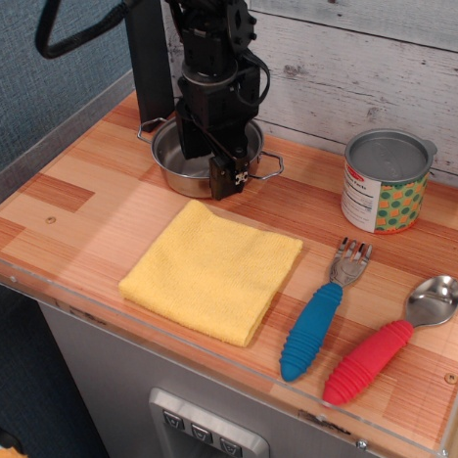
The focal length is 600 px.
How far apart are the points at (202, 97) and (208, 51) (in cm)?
3.8
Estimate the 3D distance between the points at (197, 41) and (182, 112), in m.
0.09
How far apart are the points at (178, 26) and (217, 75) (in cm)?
4.1
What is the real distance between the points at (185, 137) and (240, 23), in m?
0.13
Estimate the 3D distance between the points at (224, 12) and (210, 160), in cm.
11.5
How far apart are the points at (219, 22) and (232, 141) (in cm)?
8.5
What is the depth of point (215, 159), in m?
0.45
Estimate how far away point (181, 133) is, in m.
0.49
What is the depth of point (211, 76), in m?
0.41
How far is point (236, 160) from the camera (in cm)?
43.8
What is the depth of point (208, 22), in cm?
39.6
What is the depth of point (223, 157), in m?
0.45
